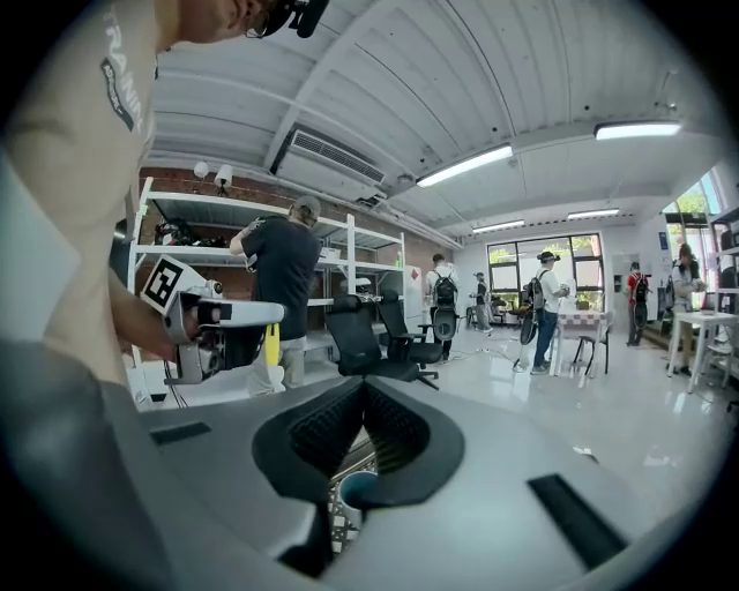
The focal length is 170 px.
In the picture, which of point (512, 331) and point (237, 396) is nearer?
point (237, 396)

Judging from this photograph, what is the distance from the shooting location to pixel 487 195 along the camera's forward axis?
270.2 centimetres

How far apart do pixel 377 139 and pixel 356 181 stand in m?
0.61

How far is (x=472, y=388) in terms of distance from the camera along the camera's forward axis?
1.66 metres

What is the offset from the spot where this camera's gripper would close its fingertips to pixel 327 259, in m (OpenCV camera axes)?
(-0.410, -0.394, 1.643)

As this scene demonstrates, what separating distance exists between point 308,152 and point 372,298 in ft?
6.17

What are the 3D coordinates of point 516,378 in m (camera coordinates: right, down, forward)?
(1.877, 1.084, 1.664)

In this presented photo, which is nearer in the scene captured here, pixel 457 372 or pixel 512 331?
pixel 457 372

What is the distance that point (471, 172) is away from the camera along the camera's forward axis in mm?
2142

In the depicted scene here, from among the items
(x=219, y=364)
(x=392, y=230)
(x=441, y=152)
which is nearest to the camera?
(x=219, y=364)

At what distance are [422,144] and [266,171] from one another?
6.639ft

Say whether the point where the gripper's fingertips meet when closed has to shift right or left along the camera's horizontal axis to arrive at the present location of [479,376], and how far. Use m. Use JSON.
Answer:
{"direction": "right", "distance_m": 1.450}

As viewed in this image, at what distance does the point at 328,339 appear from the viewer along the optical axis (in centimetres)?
183.0

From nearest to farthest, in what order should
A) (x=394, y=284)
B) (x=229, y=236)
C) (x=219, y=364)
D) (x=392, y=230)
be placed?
(x=219, y=364) < (x=229, y=236) < (x=394, y=284) < (x=392, y=230)

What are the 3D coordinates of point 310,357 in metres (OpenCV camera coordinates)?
(-0.772, 0.872, 2.185)

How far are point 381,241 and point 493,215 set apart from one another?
269.6 centimetres

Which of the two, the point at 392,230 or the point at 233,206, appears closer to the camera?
the point at 233,206

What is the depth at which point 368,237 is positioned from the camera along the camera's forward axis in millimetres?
2359

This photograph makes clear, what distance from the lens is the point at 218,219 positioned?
1.39 m

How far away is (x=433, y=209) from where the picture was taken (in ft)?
11.70

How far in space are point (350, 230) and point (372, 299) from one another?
85.4 centimetres

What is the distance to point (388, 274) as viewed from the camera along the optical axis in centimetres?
287.3

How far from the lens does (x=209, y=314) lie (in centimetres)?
15.5

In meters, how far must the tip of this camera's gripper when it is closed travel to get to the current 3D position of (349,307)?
1.71

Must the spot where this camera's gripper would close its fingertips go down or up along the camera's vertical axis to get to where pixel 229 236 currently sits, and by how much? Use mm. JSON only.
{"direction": "up", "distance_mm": 681}

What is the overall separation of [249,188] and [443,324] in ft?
10.45

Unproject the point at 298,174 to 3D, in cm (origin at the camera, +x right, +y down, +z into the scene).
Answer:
(-87.6, -148.5, 187.2)
